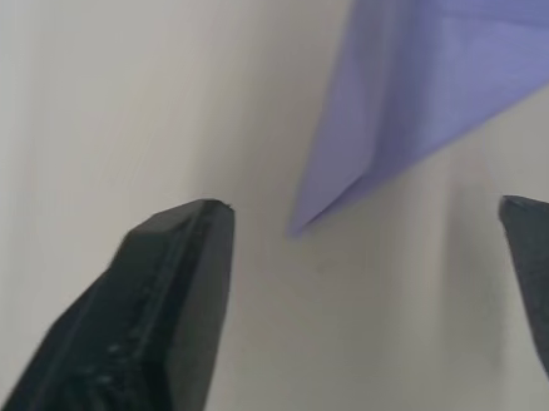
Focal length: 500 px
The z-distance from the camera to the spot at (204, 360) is 0.077 meters.
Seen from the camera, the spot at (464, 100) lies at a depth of 0.126 meters.
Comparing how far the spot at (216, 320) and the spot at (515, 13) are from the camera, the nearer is the spot at (216, 320).
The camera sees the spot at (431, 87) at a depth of 0.127 meters.
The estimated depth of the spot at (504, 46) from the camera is 0.123 meters.
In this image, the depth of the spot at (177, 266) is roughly 0.069 meters.
